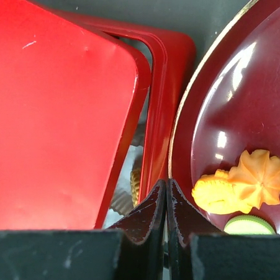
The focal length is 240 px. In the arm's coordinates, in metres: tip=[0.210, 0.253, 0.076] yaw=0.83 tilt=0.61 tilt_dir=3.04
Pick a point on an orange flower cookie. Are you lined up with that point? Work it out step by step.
Orange flower cookie: pixel (259, 180)
Spot straight below the gripper: (195, 149)
Offset right in the picture ≈ 0.053 m
Offset up in the picture ≈ -0.009 m
Picture right, in the arm's axes = (cos(yaw), sin(yaw)) = (cos(0.83), sin(0.83)) = (0.675, 0.738)
Picture up, in the arm's axes = (-sin(yaw), cos(yaw)) = (-0.738, 0.675)
Move = offset right × picture right + offset up × picture up = 0.053 × (0.675, 0.738) + (-0.009) × (-0.738, 0.675) = (0.042, 0.033) m
New position = tip + move = (0.210, 0.253) + (0.042, 0.033) = (0.252, 0.286) m
Length of the move = √(0.042² + 0.033²) = 0.053 m
Lined up (within 0.02 m)? 0.053 ≥ 0.02, so no
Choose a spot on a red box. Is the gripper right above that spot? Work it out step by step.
Red box: pixel (167, 62)
Spot straight below the gripper: (195, 149)
Offset right in the picture ≈ -0.001 m
Offset up in the picture ≈ 0.069 m
Picture right, in the arm's axes = (cos(yaw), sin(yaw)) = (cos(0.83), sin(0.83)) = (0.675, 0.738)
Picture up, in the arm's axes = (-sin(yaw), cos(yaw)) = (-0.738, 0.675)
Move = offset right × picture right + offset up × picture up = -0.001 × (0.675, 0.738) + 0.069 × (-0.738, 0.675) = (-0.052, 0.046) m
New position = tip + move = (0.210, 0.253) + (-0.052, 0.046) = (0.158, 0.299) m
Length of the move = √((-0.052)² + 0.046²) = 0.069 m
Lined up (within 0.02 m)? 0.069 ≥ 0.02, so no
